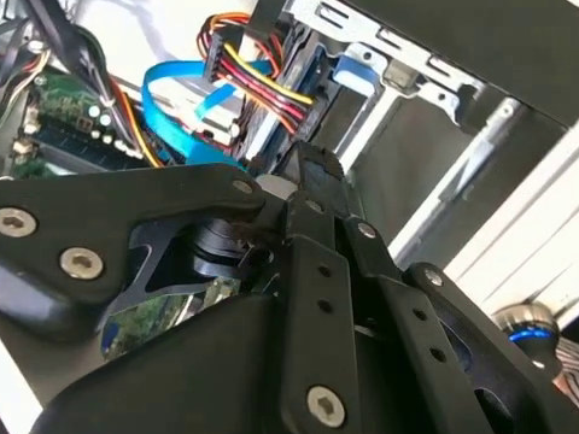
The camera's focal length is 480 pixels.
Looking through the camera, pixel (148, 245) is about 9.7 cm away.
Looking through the camera, pixel (401, 110) is about 35.7 cm away.
Looking through the camera, pixel (37, 81) is about 33.5 cm away.
Looking through the camera, pixel (428, 404) is about 7.9 cm away.
